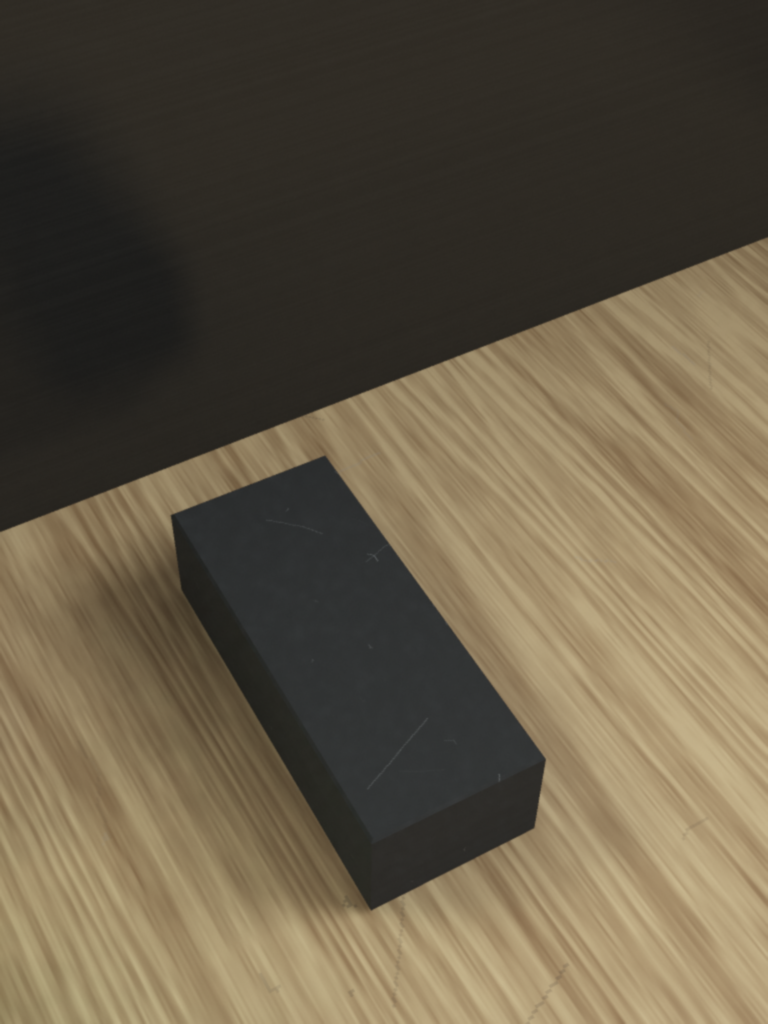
Looking at this photo, is the block located at [357, 680] farther from the camera than the point at [169, 479]? True or false?
=> False.
Looking at this photo, is the point at [22, 8] farther from the camera than the point at [150, 318]? True or false?
=> False.
Looking at this photo, is the point at [455, 604] farther from the camera than the point at [633, 876]? True or false?
=> True.
Tell me the distance between the point at [22, 8] and the block located at [357, 680].
=> ~14.4 cm.
